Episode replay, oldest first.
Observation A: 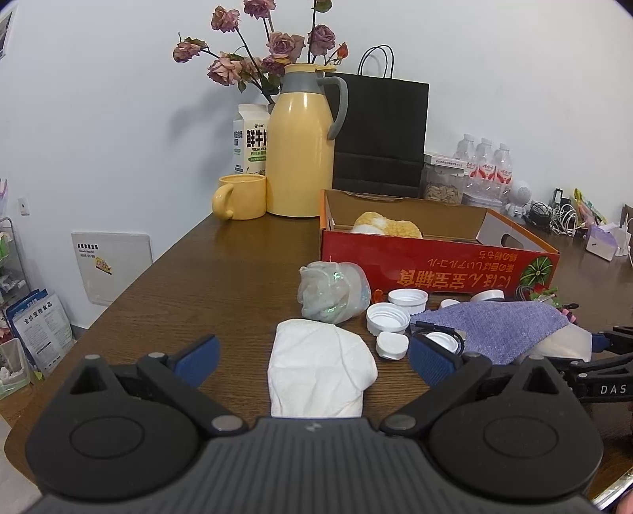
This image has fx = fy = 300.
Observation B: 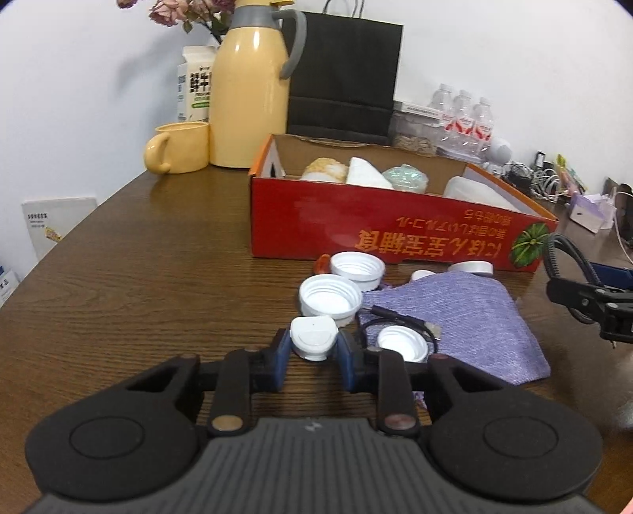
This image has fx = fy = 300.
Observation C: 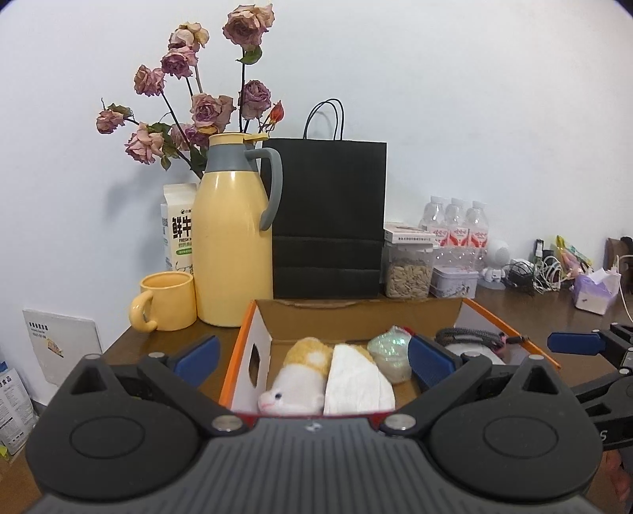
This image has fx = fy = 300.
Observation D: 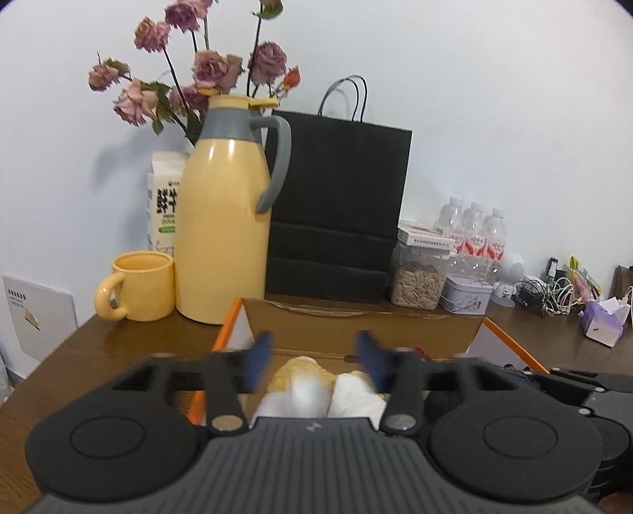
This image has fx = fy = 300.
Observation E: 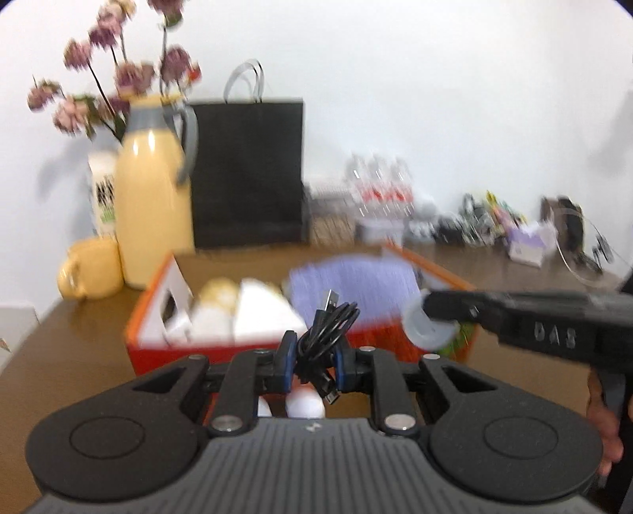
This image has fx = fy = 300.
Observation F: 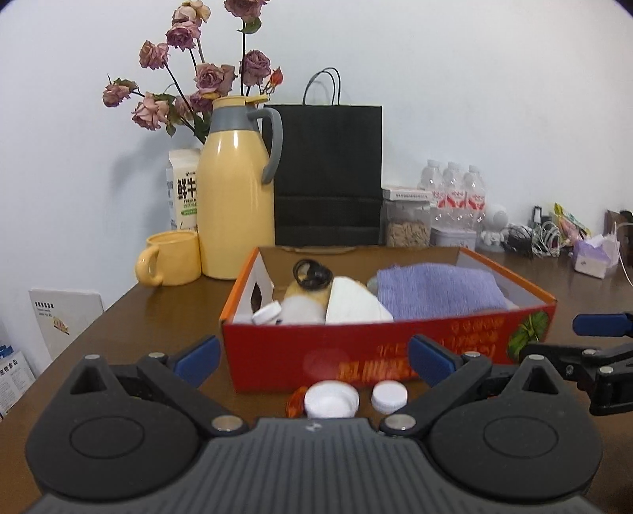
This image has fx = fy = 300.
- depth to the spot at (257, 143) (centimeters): 45.3
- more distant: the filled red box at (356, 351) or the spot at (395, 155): spot at (395, 155)
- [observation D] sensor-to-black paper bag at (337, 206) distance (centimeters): 50.5
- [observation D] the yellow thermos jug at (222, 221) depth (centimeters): 35.6
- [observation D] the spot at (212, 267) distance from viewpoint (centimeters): 36.8
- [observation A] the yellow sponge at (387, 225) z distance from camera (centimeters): 39.1
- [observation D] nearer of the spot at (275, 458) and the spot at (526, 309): spot at (275, 458)
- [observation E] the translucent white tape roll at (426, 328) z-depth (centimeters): 18.3
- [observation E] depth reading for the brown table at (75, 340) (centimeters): 26.7
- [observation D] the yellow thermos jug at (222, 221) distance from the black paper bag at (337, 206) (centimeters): 22.0
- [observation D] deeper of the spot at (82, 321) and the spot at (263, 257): spot at (82, 321)
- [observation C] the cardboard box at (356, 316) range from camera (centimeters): 41.8
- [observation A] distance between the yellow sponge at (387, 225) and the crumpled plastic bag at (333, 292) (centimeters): 18.6
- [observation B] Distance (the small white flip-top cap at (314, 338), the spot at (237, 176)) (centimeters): 34.3
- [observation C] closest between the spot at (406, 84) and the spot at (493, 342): spot at (493, 342)
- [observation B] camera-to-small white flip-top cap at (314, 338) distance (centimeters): 16.0
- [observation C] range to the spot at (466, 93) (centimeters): 62.3
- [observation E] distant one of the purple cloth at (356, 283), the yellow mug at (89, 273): yellow mug
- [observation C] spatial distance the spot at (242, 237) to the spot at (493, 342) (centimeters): 37.2
